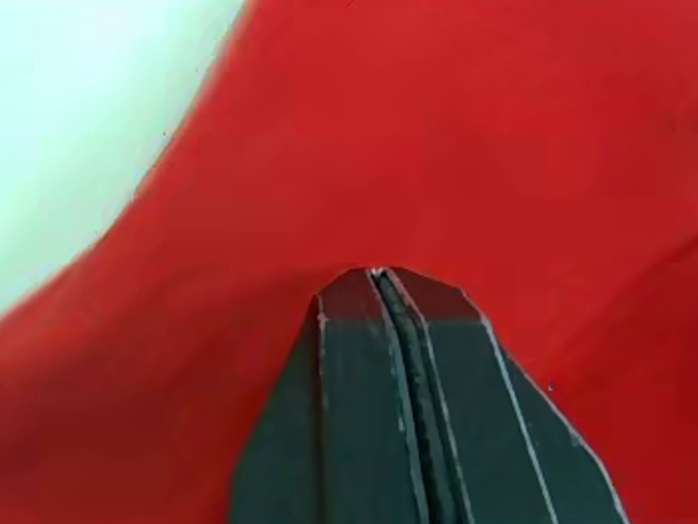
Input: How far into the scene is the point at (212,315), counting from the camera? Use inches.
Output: 4 in from the camera.
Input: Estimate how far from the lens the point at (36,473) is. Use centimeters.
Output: 8 cm or so.
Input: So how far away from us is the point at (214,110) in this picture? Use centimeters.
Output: Approximately 10 cm.
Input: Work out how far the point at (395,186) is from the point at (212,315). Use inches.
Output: Around 1 in.
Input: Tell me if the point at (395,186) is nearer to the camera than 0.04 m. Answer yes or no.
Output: No.
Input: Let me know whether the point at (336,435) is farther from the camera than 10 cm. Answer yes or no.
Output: No.
